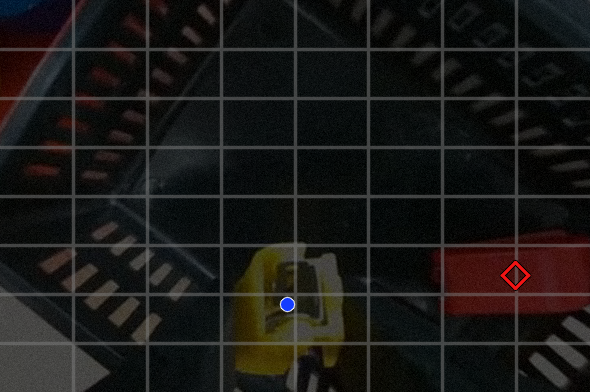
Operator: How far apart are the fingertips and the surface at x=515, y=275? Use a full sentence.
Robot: The gap between the jaw tips and the surface at x=515, y=275 is about 6.5 centimetres.
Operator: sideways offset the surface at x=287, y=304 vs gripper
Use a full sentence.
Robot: The arm's lateral step to align the jaws with the surface at x=287, y=304 is 0.2 centimetres left.
